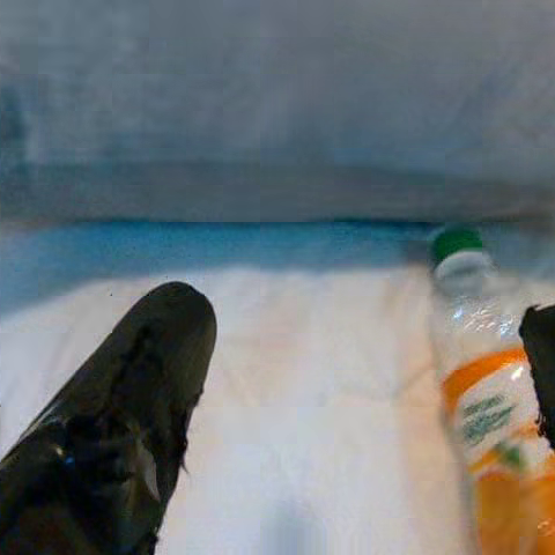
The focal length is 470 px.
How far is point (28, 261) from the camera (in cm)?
29.6
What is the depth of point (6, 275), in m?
0.292
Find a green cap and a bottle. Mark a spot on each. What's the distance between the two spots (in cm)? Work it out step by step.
Green cap: pixel (456, 239), depth ≈ 27.4 cm
Bottle: pixel (525, 515), depth ≈ 17.0 cm
Offset across the image ≈ 10.8 cm
Depth offset = 27.4 - 17.0 = 10.4 cm
Total distance = √(offset across the image² + depth offset²) = √(10.8² + 10.4²) = 15.0 cm
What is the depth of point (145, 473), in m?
0.067
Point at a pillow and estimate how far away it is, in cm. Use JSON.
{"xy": [191, 110], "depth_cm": 20.7}
